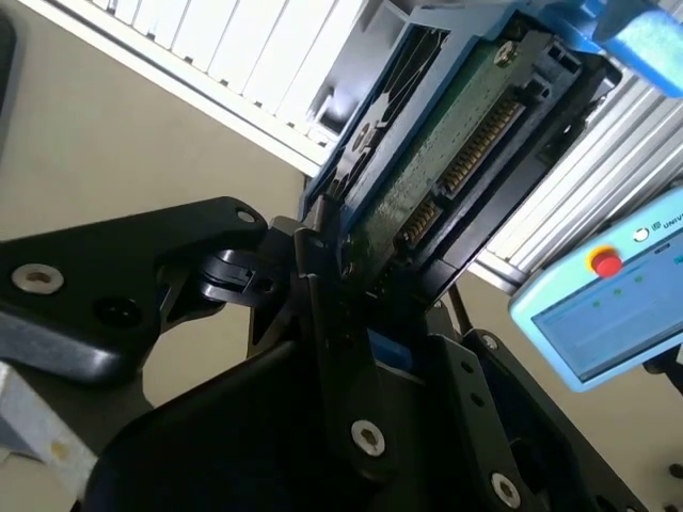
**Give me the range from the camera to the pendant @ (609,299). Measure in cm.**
52.8 cm

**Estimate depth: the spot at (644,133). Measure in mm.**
460 mm

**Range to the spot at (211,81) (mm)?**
438 mm

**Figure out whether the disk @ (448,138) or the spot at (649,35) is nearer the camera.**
the spot at (649,35)

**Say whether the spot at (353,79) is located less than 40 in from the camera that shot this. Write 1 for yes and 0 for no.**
1

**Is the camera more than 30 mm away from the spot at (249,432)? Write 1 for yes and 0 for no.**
1

